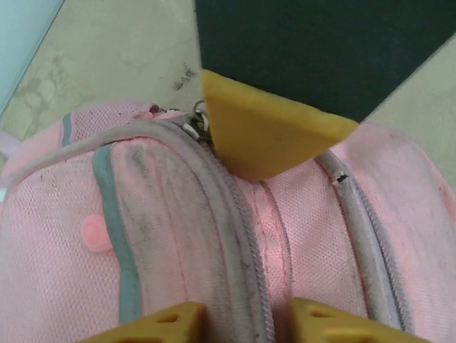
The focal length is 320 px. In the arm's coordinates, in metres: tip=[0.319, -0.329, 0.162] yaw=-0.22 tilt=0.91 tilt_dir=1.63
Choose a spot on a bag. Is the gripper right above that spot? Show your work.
Bag: pixel (123, 222)
Spot straight below the gripper: (242, 313)
Gap right in the picture ≈ -0.039 m
Gap up in the picture ≈ 0.028 m
Picture right, in the arm's axes = (cos(yaw), sin(yaw)) = (cos(-0.22), sin(-0.22)) = (0.976, -0.218)
Picture up, in the arm's axes = (-sin(yaw), cos(yaw)) = (0.218, 0.976)
Move = gap right × picture right + gap up × picture up = -0.039 × (0.976, -0.218) + 0.028 × (0.218, 0.976) = (-0.032, 0.036) m
Goal = tip + move = (0.319, -0.329) + (-0.032, 0.036) = (0.287, -0.293) m
Distance to move = √((-0.032)² + 0.036²) = 0.048 m
Lined up (within 0.02 m)? 0.048 ≥ 0.02, so no
